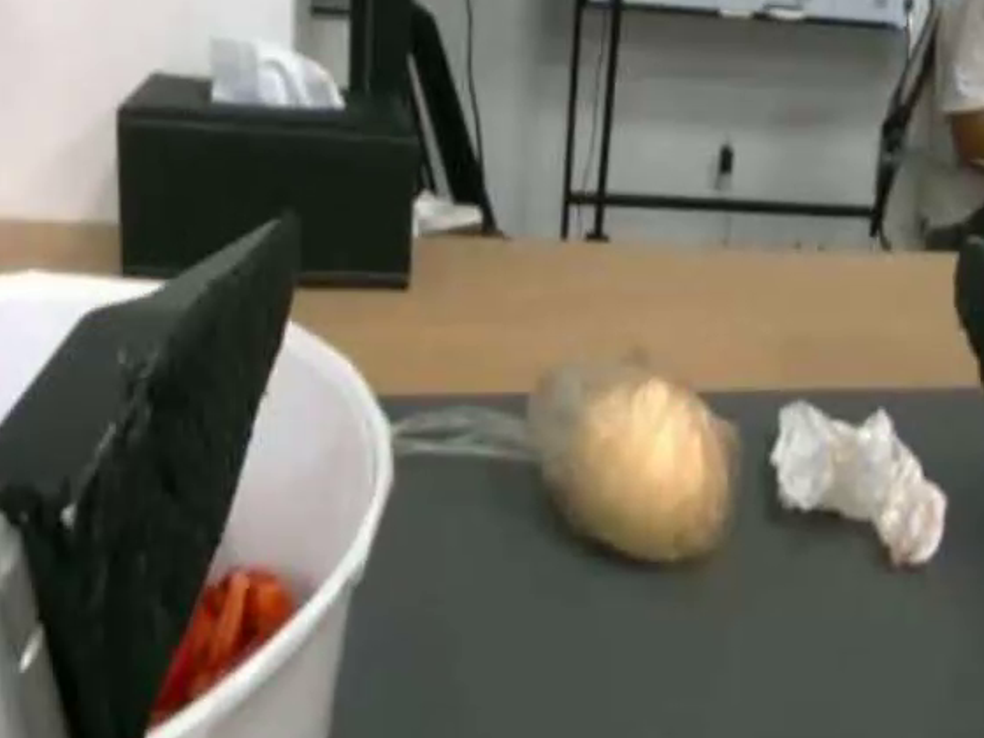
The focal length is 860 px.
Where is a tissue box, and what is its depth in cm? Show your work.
Location: (209, 171)
Endpoints: (119, 173), (415, 187)
Apparent size = √((415 - 119)² + (187 - 173)²) = 296 px
Real size ≈ 20.0 cm
Depth = focal length × real size / apparent size = 860 × 20.0 / 296 = 58.1 cm
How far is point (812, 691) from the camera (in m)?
0.314
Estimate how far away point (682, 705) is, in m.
0.303
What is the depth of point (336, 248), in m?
0.625
